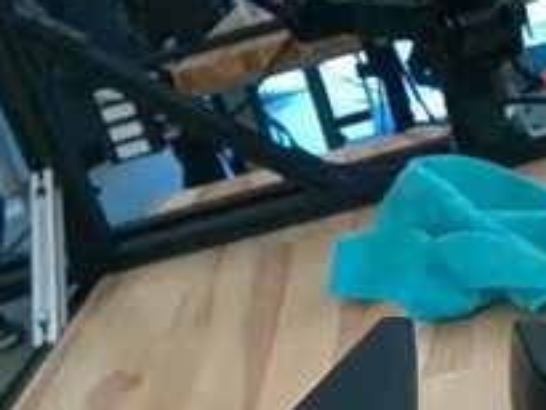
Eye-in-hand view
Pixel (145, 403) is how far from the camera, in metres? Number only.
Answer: 0.562
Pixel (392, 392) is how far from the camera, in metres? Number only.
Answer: 0.081
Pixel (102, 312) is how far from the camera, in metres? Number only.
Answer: 0.724
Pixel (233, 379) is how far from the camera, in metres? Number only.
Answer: 0.552
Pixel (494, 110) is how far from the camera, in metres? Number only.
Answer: 0.704
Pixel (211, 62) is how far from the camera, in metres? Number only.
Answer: 1.751
